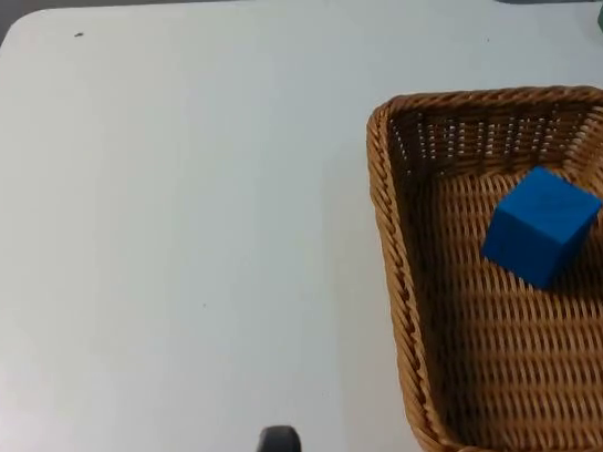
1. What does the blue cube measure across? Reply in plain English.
Measured across, the blue cube comes to 6.3 centimeters.
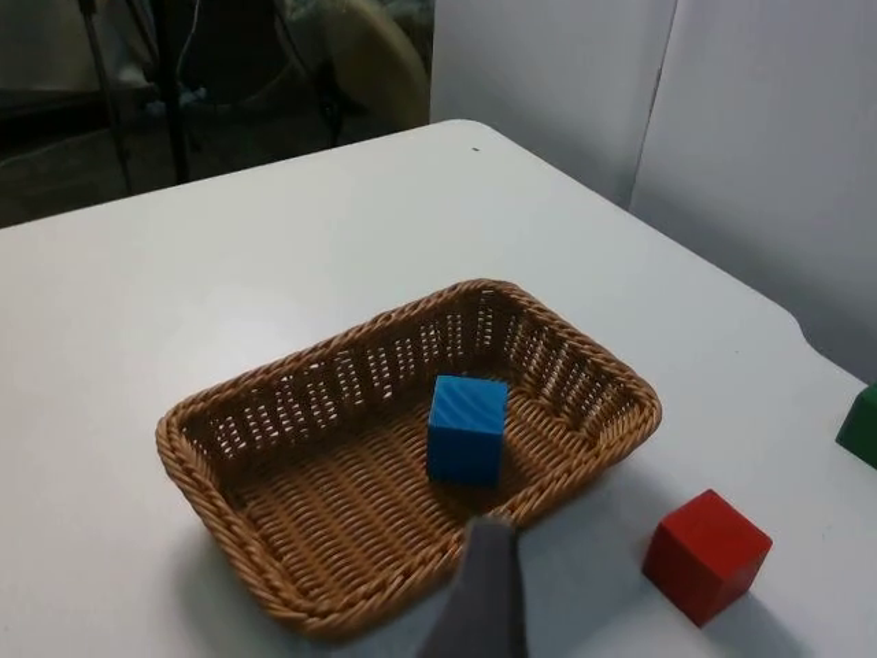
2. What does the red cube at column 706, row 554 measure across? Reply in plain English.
Measured across, the red cube at column 706, row 554 comes to 6.8 centimeters.
